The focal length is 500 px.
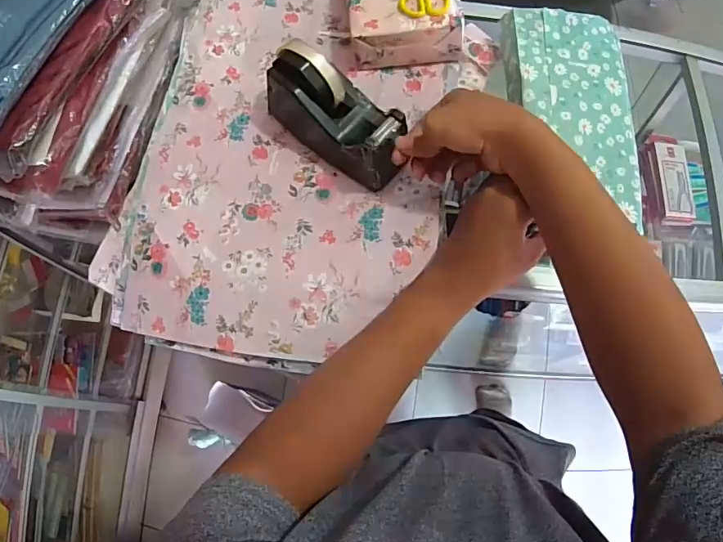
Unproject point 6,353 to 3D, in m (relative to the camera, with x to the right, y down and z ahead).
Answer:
(-0.820, 0.221, 0.951)

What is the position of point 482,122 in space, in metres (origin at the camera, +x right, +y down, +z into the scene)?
(0.098, -0.116, 0.380)

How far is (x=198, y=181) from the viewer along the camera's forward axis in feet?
1.676

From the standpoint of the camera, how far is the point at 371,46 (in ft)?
1.675

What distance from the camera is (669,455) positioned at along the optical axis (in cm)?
26.5

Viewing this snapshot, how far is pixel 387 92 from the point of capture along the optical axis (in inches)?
21.18

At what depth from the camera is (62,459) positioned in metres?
1.296

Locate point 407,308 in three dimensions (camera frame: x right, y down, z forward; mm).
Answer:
(40, 32, 434)

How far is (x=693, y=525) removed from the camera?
21.9 cm

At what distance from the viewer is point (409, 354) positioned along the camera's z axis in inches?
16.99

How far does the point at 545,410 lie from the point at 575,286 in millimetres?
1220

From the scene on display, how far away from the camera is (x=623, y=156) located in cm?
43.9

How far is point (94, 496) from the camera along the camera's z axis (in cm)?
123.0

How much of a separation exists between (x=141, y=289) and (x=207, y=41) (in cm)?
31.6
